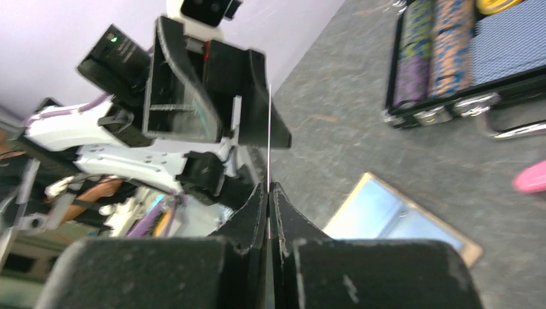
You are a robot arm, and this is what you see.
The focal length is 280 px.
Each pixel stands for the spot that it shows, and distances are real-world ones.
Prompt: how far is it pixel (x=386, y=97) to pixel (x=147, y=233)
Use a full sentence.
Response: The distance from pixel (x=386, y=97) to pixel (x=147, y=233) is 87.4 centimetres.

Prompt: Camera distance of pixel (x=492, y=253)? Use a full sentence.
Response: The camera sees pixel (x=492, y=253) at a depth of 23.4 centimetres.

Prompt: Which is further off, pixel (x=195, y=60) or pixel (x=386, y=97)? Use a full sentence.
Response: In terms of distance to the camera, between pixel (x=195, y=60) and pixel (x=386, y=97) the larger belongs to pixel (x=386, y=97).

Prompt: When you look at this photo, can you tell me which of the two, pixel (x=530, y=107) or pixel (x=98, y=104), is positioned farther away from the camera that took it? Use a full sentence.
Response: Looking at pixel (x=530, y=107) and pixel (x=98, y=104), the one further back is pixel (x=98, y=104).

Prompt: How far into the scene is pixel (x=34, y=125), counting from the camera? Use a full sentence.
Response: The distance between the lens and pixel (x=34, y=125) is 43.8 centimetres.

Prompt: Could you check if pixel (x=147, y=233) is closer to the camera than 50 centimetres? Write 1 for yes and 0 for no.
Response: 0

